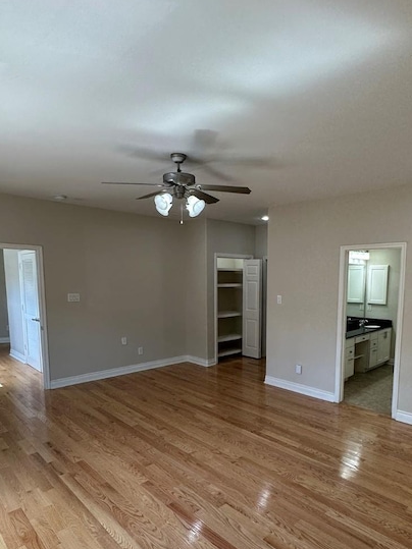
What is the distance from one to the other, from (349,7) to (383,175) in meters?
2.30

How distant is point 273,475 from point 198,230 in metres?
4.57

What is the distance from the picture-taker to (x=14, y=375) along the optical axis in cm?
604

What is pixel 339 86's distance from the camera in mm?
1940

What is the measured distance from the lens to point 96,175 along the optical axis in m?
4.00

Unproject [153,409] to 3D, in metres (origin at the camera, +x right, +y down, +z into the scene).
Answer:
(-0.63, 1.71, 4.23)

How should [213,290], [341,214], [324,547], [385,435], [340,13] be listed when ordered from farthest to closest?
1. [213,290]
2. [341,214]
3. [385,435]
4. [324,547]
5. [340,13]

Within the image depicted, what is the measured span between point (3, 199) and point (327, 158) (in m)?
4.13

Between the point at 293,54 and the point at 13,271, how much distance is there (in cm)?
689

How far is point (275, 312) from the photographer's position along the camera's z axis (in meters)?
5.02

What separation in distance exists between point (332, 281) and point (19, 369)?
18.3 ft

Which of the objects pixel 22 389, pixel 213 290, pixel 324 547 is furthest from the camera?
pixel 213 290

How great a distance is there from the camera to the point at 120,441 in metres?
3.41

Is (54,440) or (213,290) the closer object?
(54,440)

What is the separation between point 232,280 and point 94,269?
2731 millimetres

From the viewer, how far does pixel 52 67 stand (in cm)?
204

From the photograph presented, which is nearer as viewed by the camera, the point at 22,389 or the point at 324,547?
the point at 324,547

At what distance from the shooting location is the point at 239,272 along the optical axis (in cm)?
721

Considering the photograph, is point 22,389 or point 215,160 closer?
point 215,160

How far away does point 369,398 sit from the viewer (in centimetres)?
427

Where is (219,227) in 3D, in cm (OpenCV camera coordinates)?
(30, -80, 651)

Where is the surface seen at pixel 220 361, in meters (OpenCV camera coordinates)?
(0.32, 1.72, 6.56)

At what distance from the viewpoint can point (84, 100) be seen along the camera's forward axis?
236cm
